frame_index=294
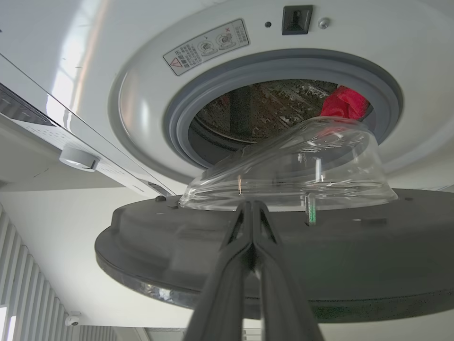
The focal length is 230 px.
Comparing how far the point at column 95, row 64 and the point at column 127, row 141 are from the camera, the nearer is the point at column 95, row 64.
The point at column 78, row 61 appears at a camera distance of 22 centimetres.
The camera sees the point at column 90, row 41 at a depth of 20 centimetres.
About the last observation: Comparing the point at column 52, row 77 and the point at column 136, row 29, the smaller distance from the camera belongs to the point at column 136, row 29.
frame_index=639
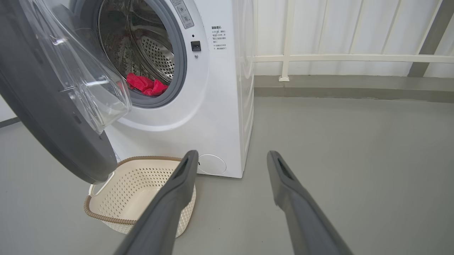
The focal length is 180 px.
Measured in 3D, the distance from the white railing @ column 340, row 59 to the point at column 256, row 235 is 124 centimetres.
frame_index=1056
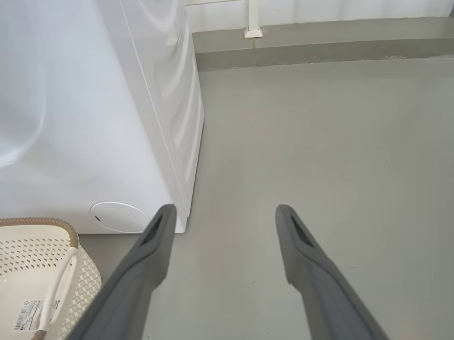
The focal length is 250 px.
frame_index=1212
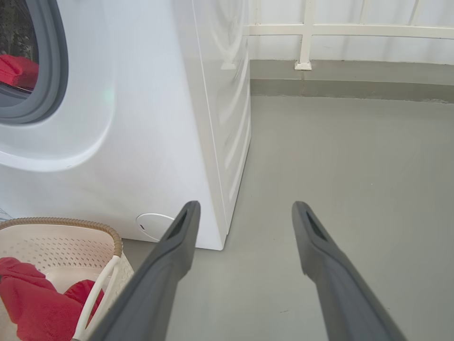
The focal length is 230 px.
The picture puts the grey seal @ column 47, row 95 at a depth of 32 centimetres.
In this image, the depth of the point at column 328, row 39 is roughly 109 centimetres.
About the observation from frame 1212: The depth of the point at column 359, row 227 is 51 centimetres.
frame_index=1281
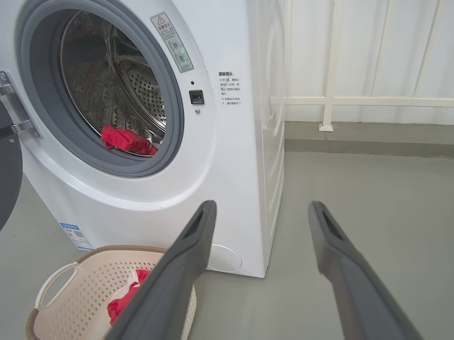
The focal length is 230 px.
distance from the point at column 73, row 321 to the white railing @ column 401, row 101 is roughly 148 centimetres
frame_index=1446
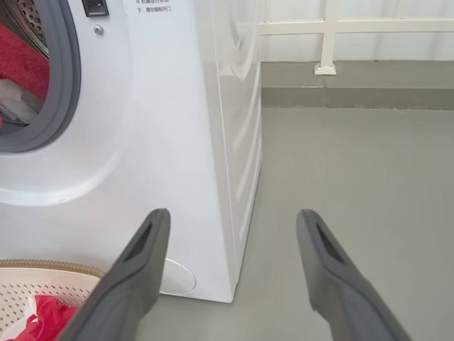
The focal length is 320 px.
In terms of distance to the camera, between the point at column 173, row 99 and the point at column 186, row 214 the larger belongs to the point at column 186, row 214.
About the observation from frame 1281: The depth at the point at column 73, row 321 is 53 centimetres.
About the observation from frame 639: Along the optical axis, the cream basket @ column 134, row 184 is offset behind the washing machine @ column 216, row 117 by 15 centimetres.
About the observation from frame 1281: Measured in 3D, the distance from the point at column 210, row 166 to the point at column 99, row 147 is 32 centimetres.
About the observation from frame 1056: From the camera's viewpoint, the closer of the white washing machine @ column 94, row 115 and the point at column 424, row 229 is the white washing machine @ column 94, row 115.
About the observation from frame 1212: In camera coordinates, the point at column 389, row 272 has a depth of 43 centimetres.
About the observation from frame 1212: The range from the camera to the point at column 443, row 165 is 64 centimetres.
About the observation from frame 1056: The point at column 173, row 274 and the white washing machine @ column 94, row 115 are 32 centimetres apart.
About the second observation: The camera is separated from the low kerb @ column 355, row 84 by 112 centimetres.
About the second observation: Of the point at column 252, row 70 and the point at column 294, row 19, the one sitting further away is the point at column 294, row 19.
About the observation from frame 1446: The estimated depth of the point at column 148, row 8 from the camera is 27 centimetres.
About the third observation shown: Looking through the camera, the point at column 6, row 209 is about 45 centimetres away.
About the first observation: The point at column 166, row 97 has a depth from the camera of 28 centimetres.
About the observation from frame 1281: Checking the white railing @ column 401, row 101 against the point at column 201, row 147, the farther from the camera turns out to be the white railing @ column 401, row 101.
